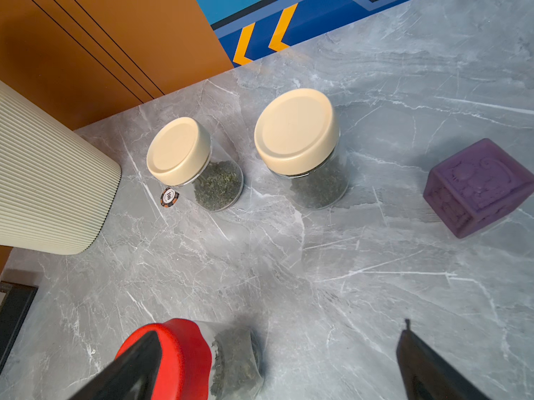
**When a scanner sweeps this picture from top to bottom, does it reach the beige lid @ x=296, y=129 later than the red lid @ x=180, y=390?**
no

**Taking the top-left corner as the origin, which would have the maximum y pixel coordinate, the small poker chip @ x=168, y=198 or the beige lid @ x=296, y=129?**
the small poker chip

**Imagine showing someone this image flipped left-to-right; which object would they see farther left, the small poker chip @ x=168, y=198 or the beige lid @ x=296, y=129?**
the beige lid

**To drag a cursor across this photo from the beige lid @ x=296, y=129 to the red-lidded jar @ x=209, y=379, which way would you move the mouse, right or left?**
left

**With the picture turned half a revolution, where would the small poker chip @ x=168, y=198 lie relative to the gripper, left or right?**
right

